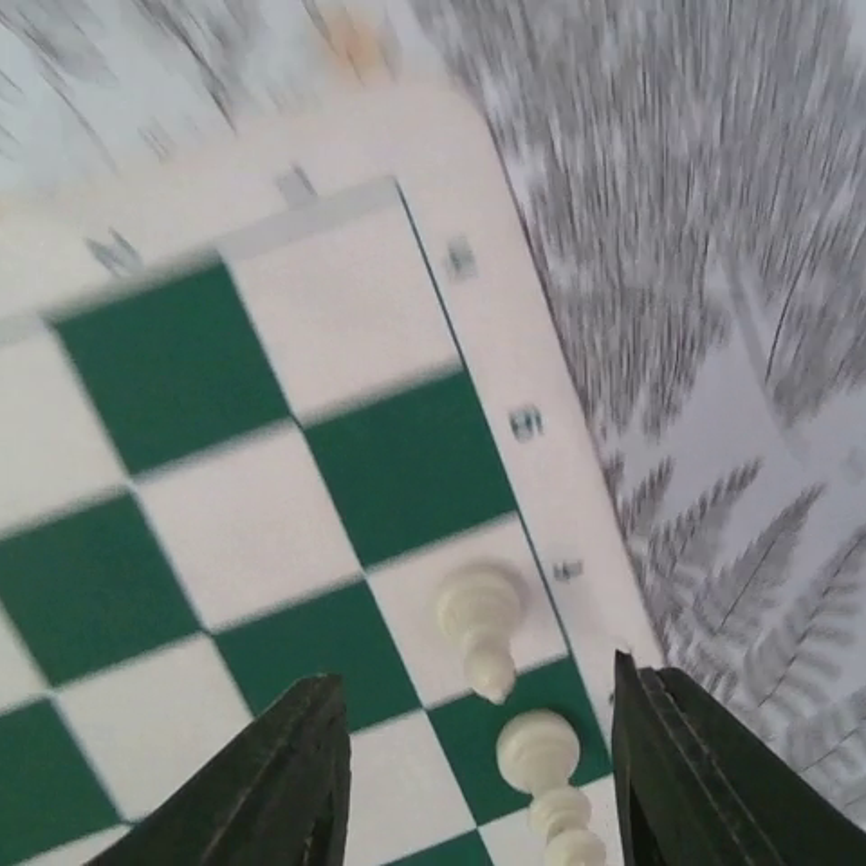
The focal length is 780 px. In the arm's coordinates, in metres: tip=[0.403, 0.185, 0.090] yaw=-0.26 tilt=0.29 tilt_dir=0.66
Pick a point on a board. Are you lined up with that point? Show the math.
Board: pixel (112, 486)
Where the gripper would land: (436, 521)
Gap right in the image ≈ -0.067 m
Gap up in the image ≈ 0.012 m
Image right, in the arm's axes = (cos(yaw), sin(yaw)) = (cos(-0.26), sin(-0.26)) = (0.966, -0.257)
Image up, in the arm's axes = (-sin(yaw), cos(yaw)) = (0.257, 0.966)
Move = gap right × image right + gap up × image up = -0.067 × (0.966, -0.257) + 0.012 × (0.257, 0.966) = (-0.062, 0.029) m
New position = tip + move = (0.403, 0.185) + (-0.062, 0.029) = (0.341, 0.214) m
Length of the move = √((-0.062)² + 0.029²) = 0.068 m
Lined up (within 0.02 m)? 0.068 ≥ 0.02, so no
